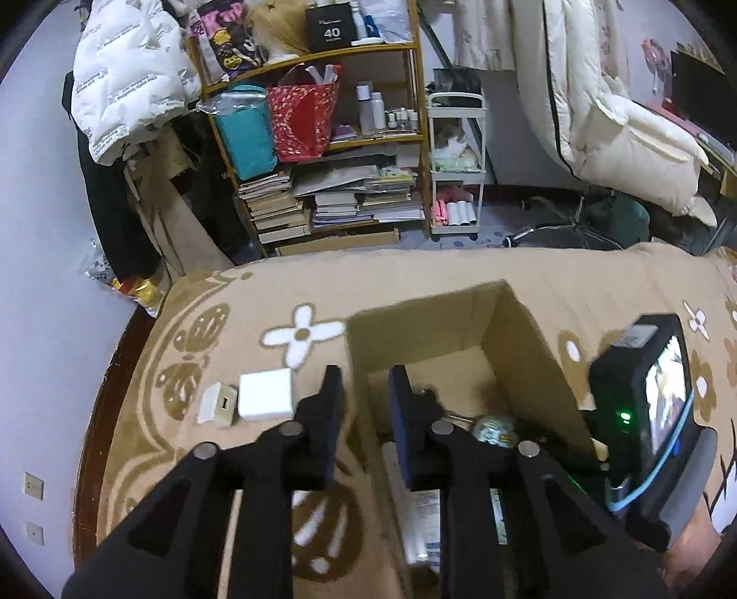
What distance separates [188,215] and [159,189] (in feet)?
0.496

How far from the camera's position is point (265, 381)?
0.938ft

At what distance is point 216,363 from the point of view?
0.339 meters

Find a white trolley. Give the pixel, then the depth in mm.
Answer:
(456, 161), 870 mm

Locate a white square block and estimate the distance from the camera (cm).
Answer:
[266,393], 27.7 cm

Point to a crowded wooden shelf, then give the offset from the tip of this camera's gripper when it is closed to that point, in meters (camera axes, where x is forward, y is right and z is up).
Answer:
[368,142], offset (0.703, 0.016, 0.553)

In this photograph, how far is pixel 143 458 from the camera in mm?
256

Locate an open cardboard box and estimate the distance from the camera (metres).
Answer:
(429,302), 0.226 metres

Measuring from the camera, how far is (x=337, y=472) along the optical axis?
240 millimetres

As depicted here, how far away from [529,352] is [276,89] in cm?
86.5

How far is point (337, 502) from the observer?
0.722ft

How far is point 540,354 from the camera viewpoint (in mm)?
189

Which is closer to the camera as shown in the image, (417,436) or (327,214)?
(417,436)

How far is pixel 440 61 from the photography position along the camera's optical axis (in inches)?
31.28

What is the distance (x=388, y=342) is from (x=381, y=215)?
0.878 metres

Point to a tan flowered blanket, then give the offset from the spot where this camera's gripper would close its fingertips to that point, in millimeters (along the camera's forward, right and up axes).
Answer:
(259, 290), offset (297, -165, 50)

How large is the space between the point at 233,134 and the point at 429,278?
759 mm

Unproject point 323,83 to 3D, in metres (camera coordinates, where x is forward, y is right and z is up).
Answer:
(0.626, -0.116, 0.615)

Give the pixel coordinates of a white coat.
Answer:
[622, 128]

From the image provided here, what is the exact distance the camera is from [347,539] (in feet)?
0.636

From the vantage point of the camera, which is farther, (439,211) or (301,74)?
(439,211)

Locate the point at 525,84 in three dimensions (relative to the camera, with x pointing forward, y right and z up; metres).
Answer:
(0.581, 0.503, 0.672)

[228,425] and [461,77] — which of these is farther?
[461,77]
